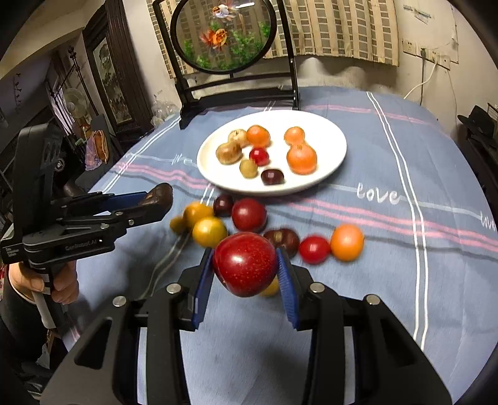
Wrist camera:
> If x runs from the photo's left edge rightward, is the dark brown fruit at (223, 204)'s x minus the red tomato at (313, 248)'s x negative?
yes
> Which sits closer to the frame's left border: the red tomato at (313, 248) or the dark brown fruit at (223, 204)?
the dark brown fruit
> In a camera coordinate system whose z axis points into the scene, would the dark brown fruit at (223, 204) sit at a lower z than the red fruit at (244, 259)?
no
> Of the statements the red fruit at (244, 259) is nearer or the dark brown fruit at (223, 204) is nearer, regarding closeness to the lens, which one holds?
the red fruit is nearer
